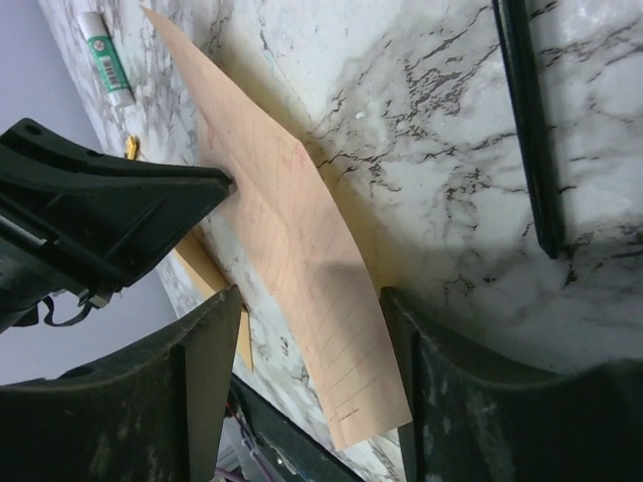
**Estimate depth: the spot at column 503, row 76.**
That's 8.4 centimetres.

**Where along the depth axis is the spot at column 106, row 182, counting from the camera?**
That's 20.9 centimetres.

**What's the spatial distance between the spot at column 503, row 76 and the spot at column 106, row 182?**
Somewhere around 19.9 centimetres.

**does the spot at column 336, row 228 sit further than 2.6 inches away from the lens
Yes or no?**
yes

